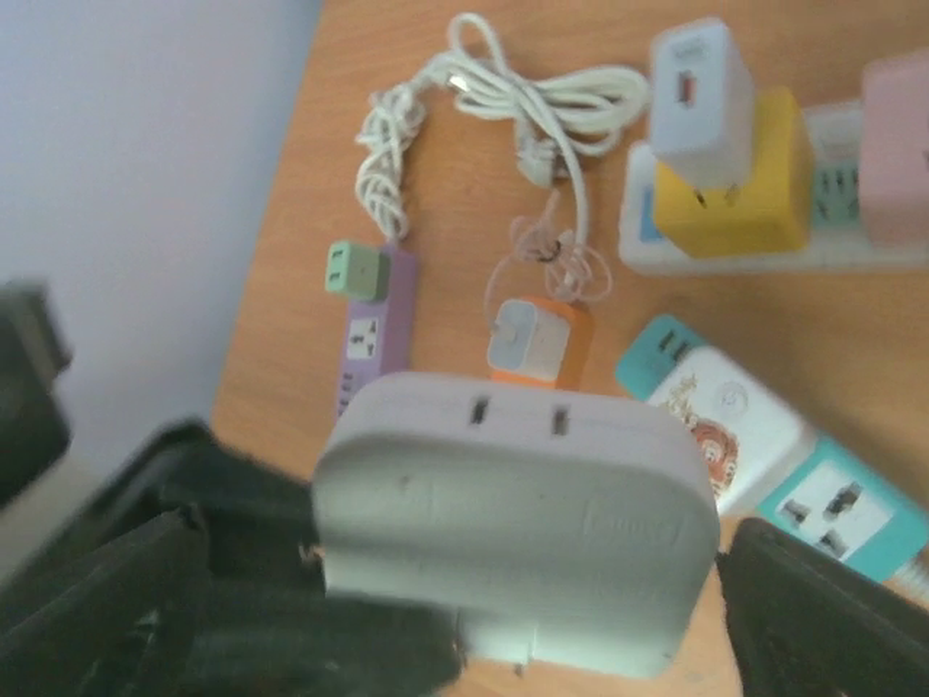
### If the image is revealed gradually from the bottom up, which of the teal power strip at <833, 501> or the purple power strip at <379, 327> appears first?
the teal power strip

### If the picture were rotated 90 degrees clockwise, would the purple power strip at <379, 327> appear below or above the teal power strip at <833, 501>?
above

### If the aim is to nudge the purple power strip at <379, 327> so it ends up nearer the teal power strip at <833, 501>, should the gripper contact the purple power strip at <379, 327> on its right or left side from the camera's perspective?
left

